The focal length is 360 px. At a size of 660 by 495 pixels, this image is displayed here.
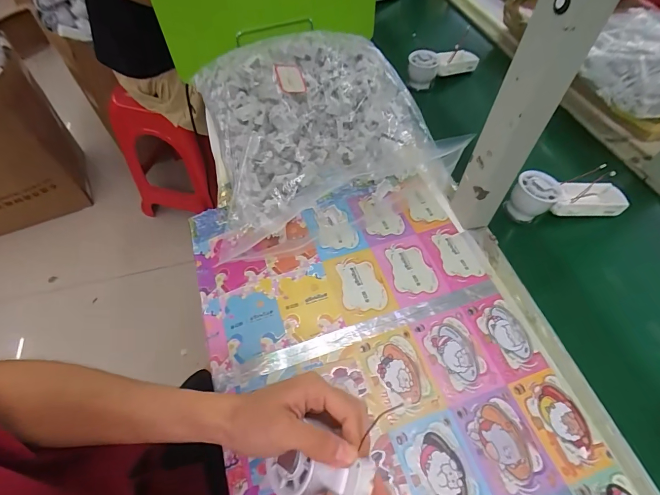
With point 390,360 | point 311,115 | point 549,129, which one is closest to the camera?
point 390,360

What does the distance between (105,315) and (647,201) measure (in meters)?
1.490

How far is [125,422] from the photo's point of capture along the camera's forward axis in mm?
287

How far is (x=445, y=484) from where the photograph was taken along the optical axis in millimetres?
317

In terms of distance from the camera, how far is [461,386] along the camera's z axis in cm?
36.3

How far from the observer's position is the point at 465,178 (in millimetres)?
441

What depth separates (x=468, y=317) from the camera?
15.88 inches

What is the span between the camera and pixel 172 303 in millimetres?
1275

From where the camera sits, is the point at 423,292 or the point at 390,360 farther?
the point at 423,292

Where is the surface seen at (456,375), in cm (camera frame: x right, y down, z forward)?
(13.1, 13.2, 36.8)

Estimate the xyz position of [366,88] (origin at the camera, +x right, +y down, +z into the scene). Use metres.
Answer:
(0.053, -0.235, 0.524)

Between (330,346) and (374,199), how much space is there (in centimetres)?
21.8

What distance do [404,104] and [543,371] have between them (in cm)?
39.4

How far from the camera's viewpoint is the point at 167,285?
127.3 centimetres

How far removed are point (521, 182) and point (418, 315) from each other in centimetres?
24.3

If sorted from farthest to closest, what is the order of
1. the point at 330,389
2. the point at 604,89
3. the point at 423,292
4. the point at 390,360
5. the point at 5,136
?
1. the point at 5,136
2. the point at 604,89
3. the point at 423,292
4. the point at 390,360
5. the point at 330,389

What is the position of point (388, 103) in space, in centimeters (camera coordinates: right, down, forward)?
(8.8, -21.8, 53.8)

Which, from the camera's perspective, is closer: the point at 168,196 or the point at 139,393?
the point at 139,393

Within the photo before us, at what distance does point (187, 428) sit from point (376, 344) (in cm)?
19.7

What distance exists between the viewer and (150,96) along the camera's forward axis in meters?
1.091

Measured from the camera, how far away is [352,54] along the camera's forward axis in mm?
535

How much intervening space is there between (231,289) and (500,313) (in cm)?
31.7

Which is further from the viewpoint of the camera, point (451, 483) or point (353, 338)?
point (353, 338)
